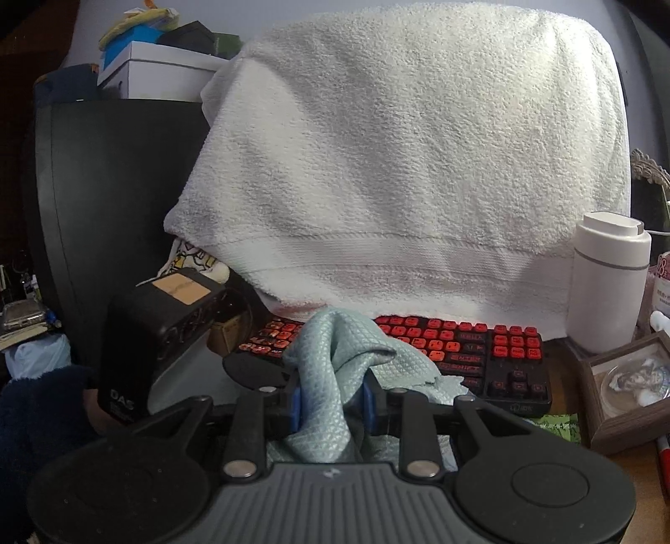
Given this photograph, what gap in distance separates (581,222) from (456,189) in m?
0.14

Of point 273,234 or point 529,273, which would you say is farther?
point 273,234

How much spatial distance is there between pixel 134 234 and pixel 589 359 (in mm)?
601

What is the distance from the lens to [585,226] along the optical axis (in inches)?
7.82

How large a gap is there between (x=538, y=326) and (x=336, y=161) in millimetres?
263

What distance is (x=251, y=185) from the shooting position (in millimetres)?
320

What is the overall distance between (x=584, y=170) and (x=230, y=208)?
0.41 meters

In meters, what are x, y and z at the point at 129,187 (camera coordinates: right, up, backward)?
(-0.329, 0.191, -0.402)

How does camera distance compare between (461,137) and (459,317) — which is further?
(459,317)

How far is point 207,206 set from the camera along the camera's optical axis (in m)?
0.32

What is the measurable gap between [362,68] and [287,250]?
0.22 meters

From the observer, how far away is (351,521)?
0.04 m

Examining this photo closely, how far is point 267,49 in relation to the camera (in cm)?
25.4

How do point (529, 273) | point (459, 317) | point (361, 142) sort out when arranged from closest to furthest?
1. point (529, 273)
2. point (361, 142)
3. point (459, 317)

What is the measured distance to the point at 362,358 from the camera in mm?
127

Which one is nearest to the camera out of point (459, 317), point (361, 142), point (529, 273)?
point (529, 273)

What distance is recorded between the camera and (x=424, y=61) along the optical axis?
0.24 meters

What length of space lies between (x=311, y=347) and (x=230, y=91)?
0.32 metres

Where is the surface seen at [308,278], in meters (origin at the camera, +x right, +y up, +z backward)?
(-0.026, 0.030, -0.349)

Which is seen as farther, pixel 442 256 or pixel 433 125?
pixel 442 256

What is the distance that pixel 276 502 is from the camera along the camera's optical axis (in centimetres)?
4.8

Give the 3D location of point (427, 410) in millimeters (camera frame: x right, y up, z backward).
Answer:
(27, -30, -83)

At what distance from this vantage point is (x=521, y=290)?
0.26m
